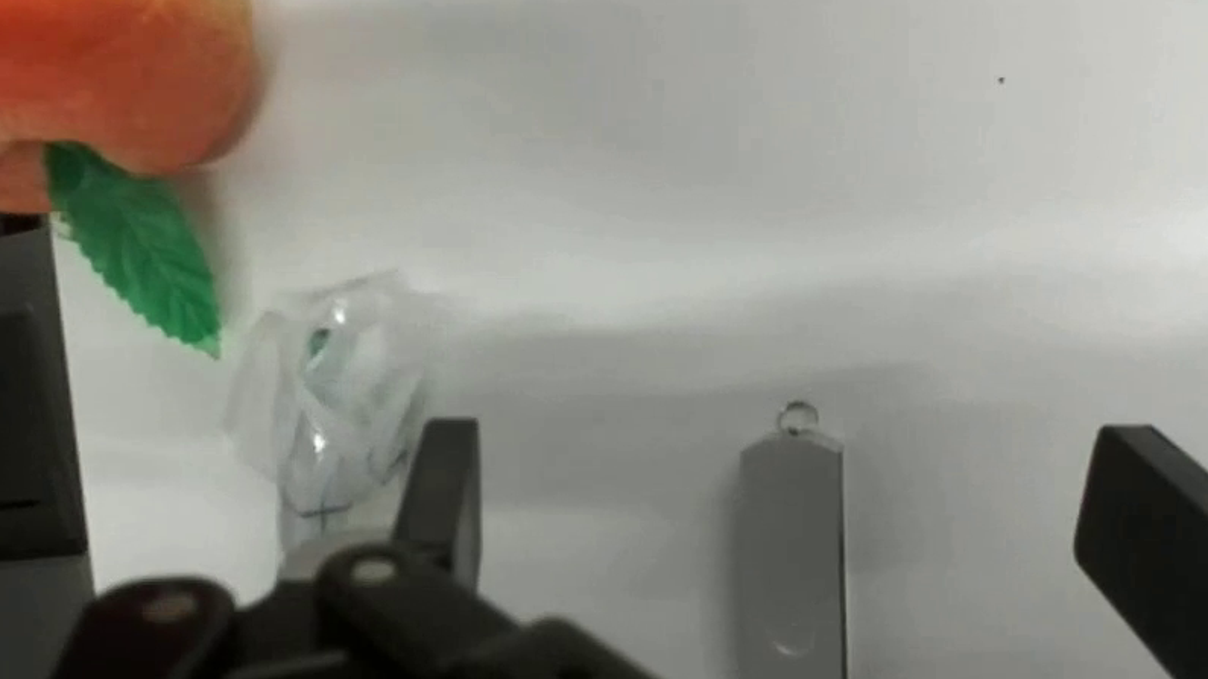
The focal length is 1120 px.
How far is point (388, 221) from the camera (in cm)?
22.7
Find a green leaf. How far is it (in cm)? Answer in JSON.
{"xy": [132, 233], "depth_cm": 21.8}
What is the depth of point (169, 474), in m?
0.25
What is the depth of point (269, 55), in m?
0.23
